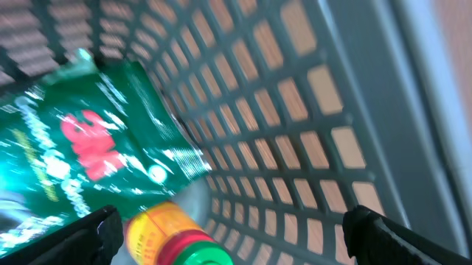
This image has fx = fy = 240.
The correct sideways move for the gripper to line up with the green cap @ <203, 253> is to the left.
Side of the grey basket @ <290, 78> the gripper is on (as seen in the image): left
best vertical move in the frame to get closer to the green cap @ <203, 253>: down
